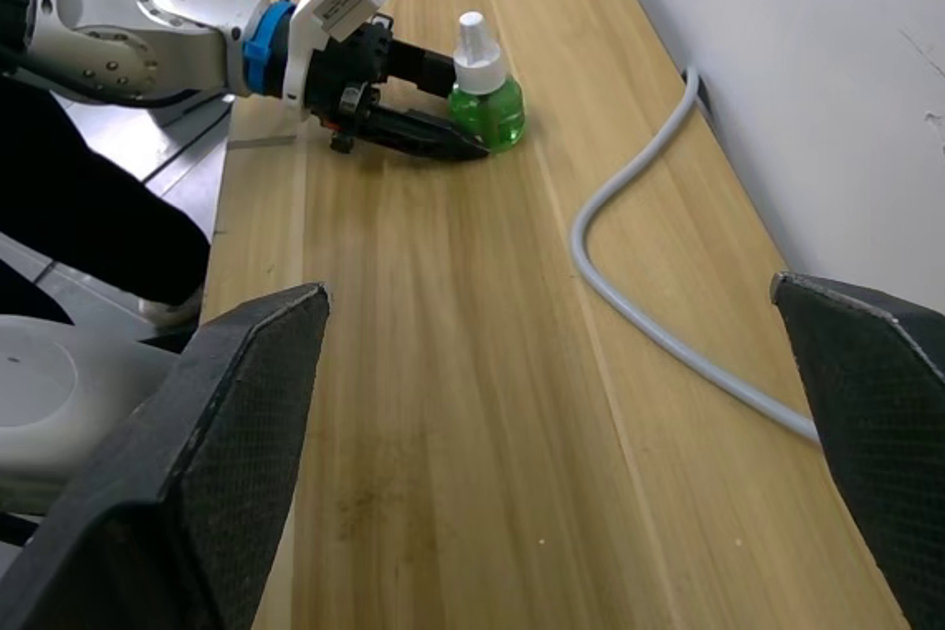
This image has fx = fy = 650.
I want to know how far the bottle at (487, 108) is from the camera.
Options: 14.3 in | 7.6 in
14.3 in
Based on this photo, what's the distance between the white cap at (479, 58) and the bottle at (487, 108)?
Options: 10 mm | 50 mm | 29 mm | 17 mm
29 mm
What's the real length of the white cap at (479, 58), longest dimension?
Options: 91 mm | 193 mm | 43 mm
43 mm
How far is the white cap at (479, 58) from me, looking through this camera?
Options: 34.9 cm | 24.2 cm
34.9 cm
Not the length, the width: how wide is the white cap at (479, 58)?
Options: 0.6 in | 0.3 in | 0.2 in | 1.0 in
1.0 in
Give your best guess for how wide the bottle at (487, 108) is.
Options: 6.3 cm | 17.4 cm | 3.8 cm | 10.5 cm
3.8 cm
